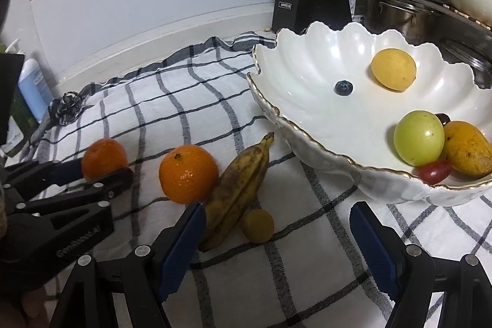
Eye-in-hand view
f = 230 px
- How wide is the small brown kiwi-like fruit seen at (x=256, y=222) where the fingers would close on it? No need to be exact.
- The width across the small brown kiwi-like fruit seen at (x=256, y=222) works out to 21 mm.
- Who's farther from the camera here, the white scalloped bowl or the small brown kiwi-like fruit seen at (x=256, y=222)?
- Depth comparison of the white scalloped bowl and the small brown kiwi-like fruit seen at (x=256, y=222): the farther is the white scalloped bowl.
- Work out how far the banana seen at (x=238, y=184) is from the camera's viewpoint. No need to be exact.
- The image puts the banana seen at (x=238, y=184) at a depth of 150 mm.
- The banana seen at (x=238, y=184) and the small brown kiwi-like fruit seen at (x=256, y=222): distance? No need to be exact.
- The actual distance between the banana seen at (x=238, y=184) and the small brown kiwi-like fruit seen at (x=256, y=222) is close to 29 mm.
